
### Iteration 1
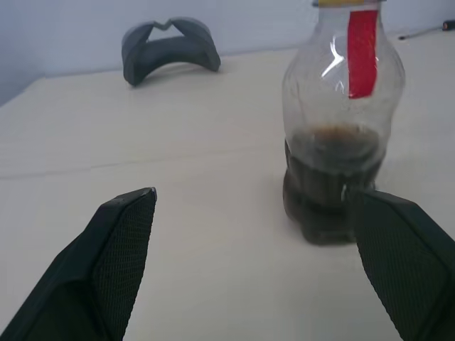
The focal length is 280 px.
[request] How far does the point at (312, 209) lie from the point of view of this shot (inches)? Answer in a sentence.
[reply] From where the picture was taken, the point at (312, 209) is about 7.5 inches away.
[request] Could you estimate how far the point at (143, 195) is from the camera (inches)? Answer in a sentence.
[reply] Measured from the camera, the point at (143, 195) is 3.4 inches away.
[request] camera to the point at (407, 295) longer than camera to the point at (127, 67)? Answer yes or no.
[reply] no
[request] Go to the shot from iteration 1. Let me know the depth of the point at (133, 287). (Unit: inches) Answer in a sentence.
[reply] Seen from the camera, the point at (133, 287) lies at a depth of 3.0 inches.
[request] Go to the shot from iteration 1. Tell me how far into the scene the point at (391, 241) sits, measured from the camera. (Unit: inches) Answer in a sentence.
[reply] From the lens, the point at (391, 241) is about 2.9 inches away.

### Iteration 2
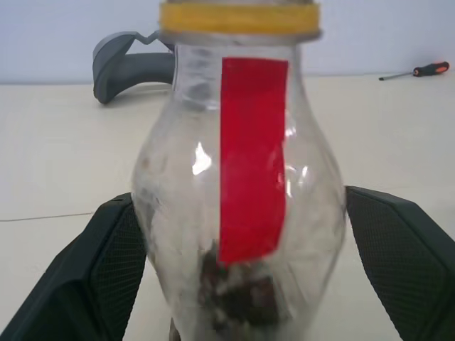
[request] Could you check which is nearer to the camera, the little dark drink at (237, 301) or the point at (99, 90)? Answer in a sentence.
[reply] When the little dark drink at (237, 301) and the point at (99, 90) are compared by distance to the camera, the closer is the little dark drink at (237, 301).
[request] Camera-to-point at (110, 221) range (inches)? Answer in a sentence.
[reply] The point at (110, 221) sits 2.8 inches from the camera.
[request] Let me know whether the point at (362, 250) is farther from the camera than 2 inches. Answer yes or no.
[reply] yes
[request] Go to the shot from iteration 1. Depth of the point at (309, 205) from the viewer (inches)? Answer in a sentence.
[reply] Looking through the camera, the point at (309, 205) is about 7.5 inches away.
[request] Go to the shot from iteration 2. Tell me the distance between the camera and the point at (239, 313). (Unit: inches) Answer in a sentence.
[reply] The point at (239, 313) sits 3.7 inches from the camera.
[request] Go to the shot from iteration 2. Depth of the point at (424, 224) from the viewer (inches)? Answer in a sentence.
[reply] The point at (424, 224) sits 2.6 inches from the camera.
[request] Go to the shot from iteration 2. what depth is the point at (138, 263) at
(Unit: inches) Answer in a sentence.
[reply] From the lens, the point at (138, 263) is about 3.3 inches away.
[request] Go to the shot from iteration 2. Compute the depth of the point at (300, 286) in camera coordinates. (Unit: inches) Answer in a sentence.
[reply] The point at (300, 286) appears at a camera distance of 4.3 inches.
